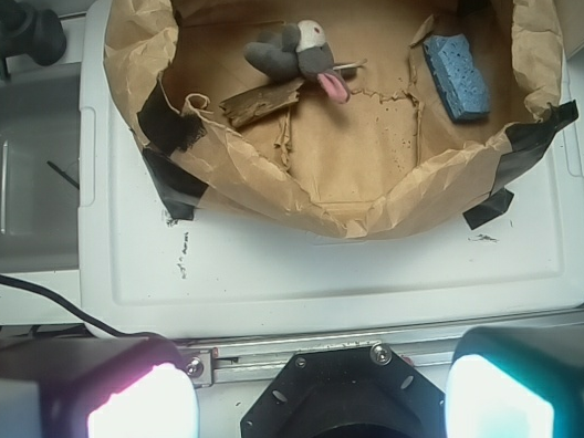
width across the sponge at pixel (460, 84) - 3.0 cm
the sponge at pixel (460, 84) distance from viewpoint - 26.2 cm
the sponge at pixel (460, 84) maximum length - 6.6 cm
